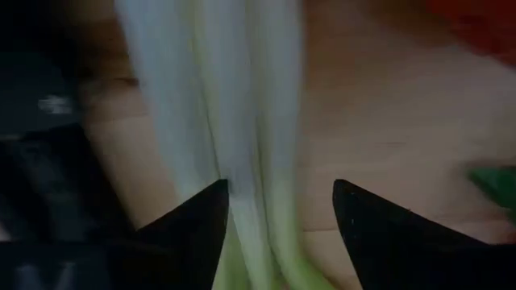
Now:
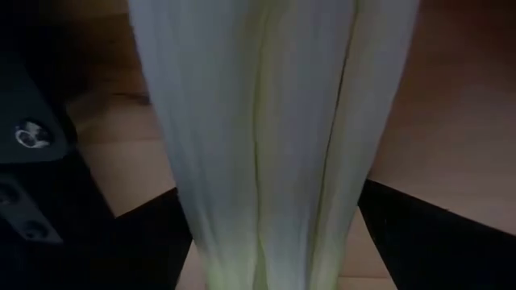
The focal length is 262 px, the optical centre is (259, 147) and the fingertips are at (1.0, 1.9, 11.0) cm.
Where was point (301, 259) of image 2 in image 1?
[252, 199]
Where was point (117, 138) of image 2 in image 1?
[114, 116]
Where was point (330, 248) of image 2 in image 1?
[278, 187]
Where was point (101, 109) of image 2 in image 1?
[103, 92]
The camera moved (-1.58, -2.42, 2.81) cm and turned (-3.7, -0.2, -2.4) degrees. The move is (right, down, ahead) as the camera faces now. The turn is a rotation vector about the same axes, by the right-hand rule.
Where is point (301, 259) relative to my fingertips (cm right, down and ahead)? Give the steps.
Match in image 1: (252, 199)
Lens distortion: small
Corrected for the turn = (252, 199) rotated by (3.7, 0.2, 2.4) degrees = (251, 181)
Shift in y = 181 − 259 = -78 px
Pixels from centre = 181 − 147 = 34 px
Depth = (focal length × move down − pixels from centre × move ahead) / shift = (262 × (-2.42) − 34 × 2.81) / (-78) = (-634.04 − 95.54) / (-78) = -729.58 / (-78) = 9.4 cm
Right of the camera = (x − centre x) × depth / focal length = (301 − 259) × 9.4 / 262 = 1.5 cm
Down from the camera = (y − centre y) × depth / focal length = (259 − 147) × 9.4 / 262 = 4.0 cm
Offset = (right, down, depth) − fingertips = (1.5, 4.0, 9.4) − (1.0, 1.9, 11.0) = (0.5, 2.1, -1.6) cm
Between the fingers? maybe
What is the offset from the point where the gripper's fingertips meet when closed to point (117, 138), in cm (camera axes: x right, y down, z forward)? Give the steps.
Match in image 1: (114, 116)
Lens distortion: small
Corrected for the turn = (114, 116) rotated by (3.7, 0.2, 2.4) degrees = (115, 93)
Shift in y = 93 − 138 = -45 px
Pixels from centre = 93 − 147 = -54 px
Depth = (focal length × move down − pixels from centre × move ahead) / shift = (262 × (-2.42) − (-54) × 2.81) / (-45) = (-634.04 − (-151.74)) / (-45) = -482.3 / (-45) = 10.7 cm
Right of the camera = (x − centre x) × depth / focal length = (117 − 259) × 10.7 / 262 = -5.8 cm
Down from the camera = (y − centre y) × depth / focal length = (138 − 147) × 10.7 / 262 = -0.4 cm
Offset = (right, down, depth) − fingertips = (-5.8, -0.4, 10.7) − (1.0, 1.9, 11.0) = (-6.8, -2.3, -0.3) cm
Between the fingers? no
